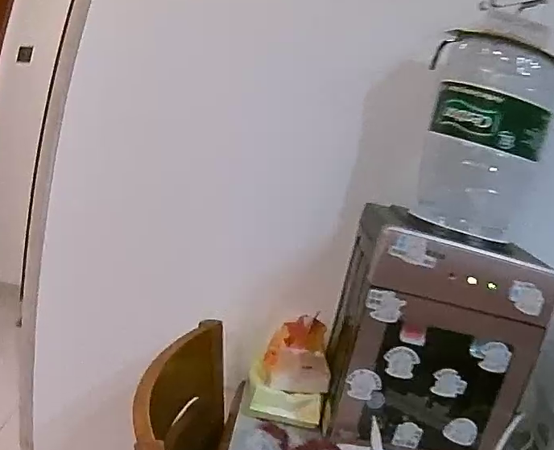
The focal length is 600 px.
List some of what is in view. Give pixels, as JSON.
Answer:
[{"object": "water dispenser", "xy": [449, 345]}]

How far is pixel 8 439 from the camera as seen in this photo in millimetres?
1918

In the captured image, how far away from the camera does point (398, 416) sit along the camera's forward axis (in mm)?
803

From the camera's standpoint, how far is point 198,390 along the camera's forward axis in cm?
82.0

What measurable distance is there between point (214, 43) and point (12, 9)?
98.92 inches

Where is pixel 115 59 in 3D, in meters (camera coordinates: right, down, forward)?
(-0.275, -0.282, 0.963)

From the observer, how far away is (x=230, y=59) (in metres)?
0.955

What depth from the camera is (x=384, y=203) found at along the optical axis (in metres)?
0.963

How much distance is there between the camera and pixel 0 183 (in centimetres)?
300.7

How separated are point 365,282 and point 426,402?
0.197 m

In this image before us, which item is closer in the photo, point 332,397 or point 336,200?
point 332,397

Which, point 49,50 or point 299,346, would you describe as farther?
point 49,50

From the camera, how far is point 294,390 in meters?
0.878

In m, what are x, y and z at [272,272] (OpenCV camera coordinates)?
(-0.007, 0.078, 0.995)

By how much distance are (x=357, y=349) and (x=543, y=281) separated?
0.275 metres

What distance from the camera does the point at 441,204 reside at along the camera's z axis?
0.850 meters

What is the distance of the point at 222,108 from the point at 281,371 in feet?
1.401

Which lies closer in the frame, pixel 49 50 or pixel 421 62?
pixel 421 62
